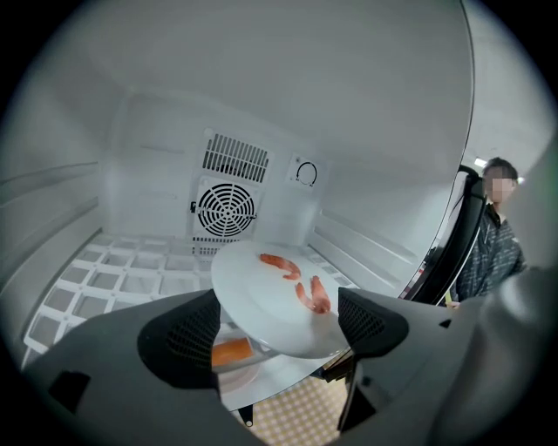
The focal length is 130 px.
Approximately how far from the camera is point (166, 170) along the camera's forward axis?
0.125m

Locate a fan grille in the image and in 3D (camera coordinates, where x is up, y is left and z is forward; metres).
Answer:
[227, 209], at (0.020, 0.072, 0.173)

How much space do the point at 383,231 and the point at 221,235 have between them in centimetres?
23.7

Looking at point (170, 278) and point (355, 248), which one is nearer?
point (170, 278)

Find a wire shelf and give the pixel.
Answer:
[131,270]

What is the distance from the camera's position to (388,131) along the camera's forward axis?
7.9cm

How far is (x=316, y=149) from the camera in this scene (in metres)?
0.196

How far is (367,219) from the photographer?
7.10 inches

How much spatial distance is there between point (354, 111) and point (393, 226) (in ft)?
0.499

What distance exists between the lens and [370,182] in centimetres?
17.7

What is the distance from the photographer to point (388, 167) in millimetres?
135

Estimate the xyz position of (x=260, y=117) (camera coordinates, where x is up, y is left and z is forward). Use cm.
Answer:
(13.9, 2.6, 14.2)

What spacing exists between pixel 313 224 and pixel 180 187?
0.784ft

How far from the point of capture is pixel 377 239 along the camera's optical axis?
0.166 metres

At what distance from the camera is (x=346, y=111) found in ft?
0.267

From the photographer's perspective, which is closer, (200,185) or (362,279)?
(200,185)

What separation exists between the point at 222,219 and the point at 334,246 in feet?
0.629

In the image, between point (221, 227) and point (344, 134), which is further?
point (221, 227)

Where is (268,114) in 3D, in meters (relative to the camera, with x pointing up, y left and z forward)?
(0.132, 0.014, 0.131)
